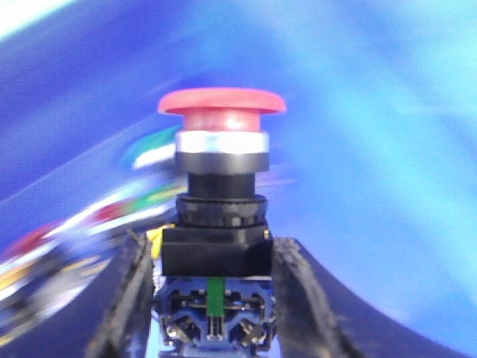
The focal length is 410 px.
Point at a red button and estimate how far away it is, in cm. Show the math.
Pixel: (211, 109)
Opposite edges: (158, 108), (284, 110)
Size in pixels = √((284 − 158)² + (110 − 108)²) = 126 px
True size ≈ 3.6 cm
Distance = focal length × true size ÷ size in pixels = 410 × 3.6 ÷ 126 = 11.7 cm
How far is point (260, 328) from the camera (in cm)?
11.3
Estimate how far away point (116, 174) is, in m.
0.359
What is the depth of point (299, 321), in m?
0.086
